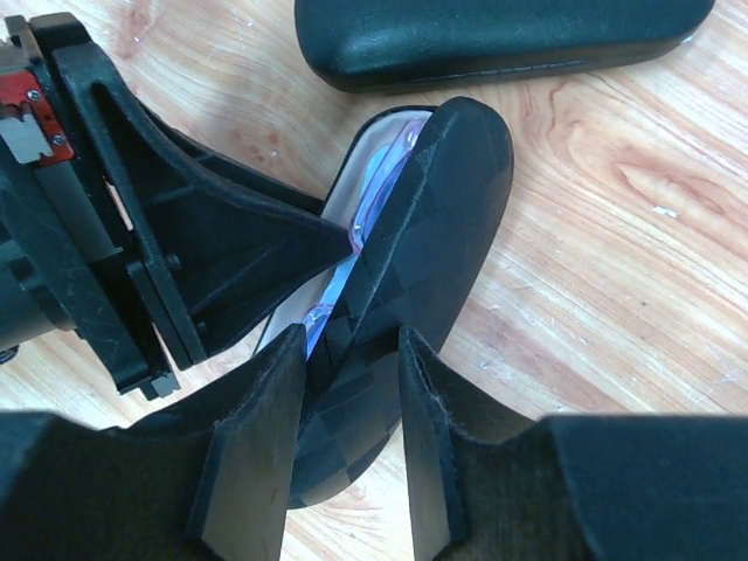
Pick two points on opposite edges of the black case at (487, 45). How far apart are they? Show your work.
Physical size ≈ 14.5 cm
Opposite edges: (300, 45), (677, 45)
Apparent size = 677 - 300 = 377 px
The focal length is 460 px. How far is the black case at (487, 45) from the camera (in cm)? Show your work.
Depth = focal length × physical size / apparent size = 460 × 14.5 / 377 = 17.7 cm
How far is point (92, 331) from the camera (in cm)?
12.4
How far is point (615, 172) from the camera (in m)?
0.20
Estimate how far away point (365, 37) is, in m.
0.18
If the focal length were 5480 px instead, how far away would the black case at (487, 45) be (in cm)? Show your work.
Depth = focal length × physical size / apparent size = 5480 × 14.5 / 377 = 210.8 cm
